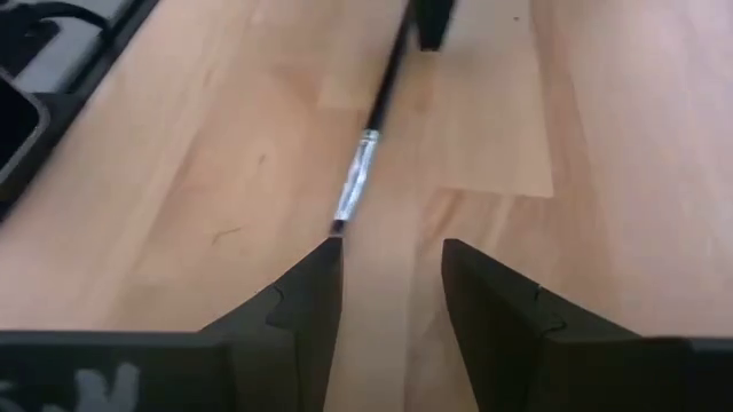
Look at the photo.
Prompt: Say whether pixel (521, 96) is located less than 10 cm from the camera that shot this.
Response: no

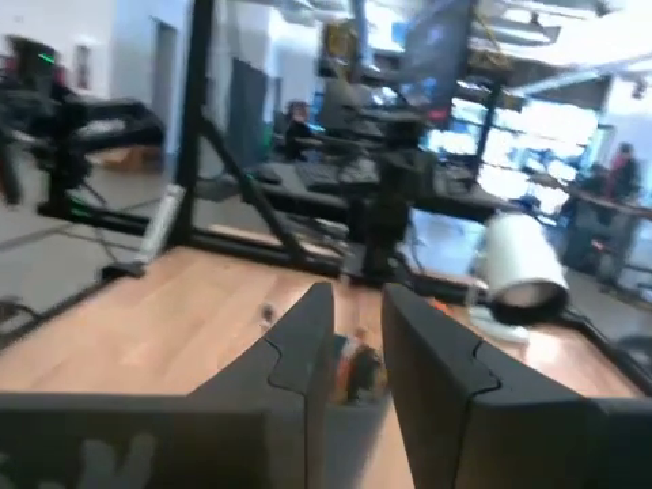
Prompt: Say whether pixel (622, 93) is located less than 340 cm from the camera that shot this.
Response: no

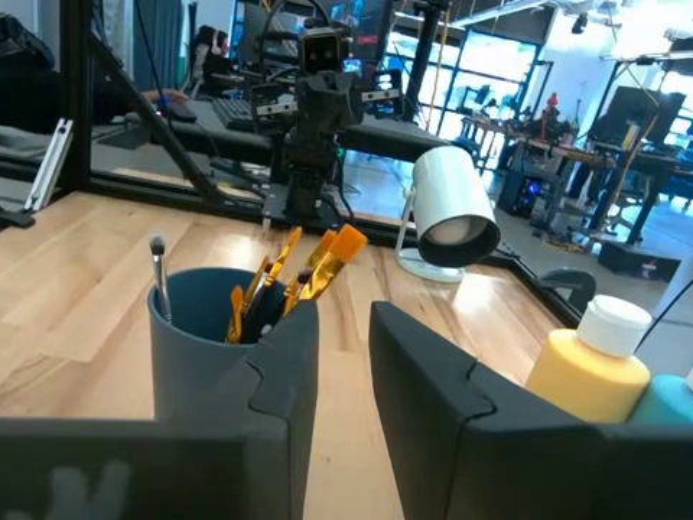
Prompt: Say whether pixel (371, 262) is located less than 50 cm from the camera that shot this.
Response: no

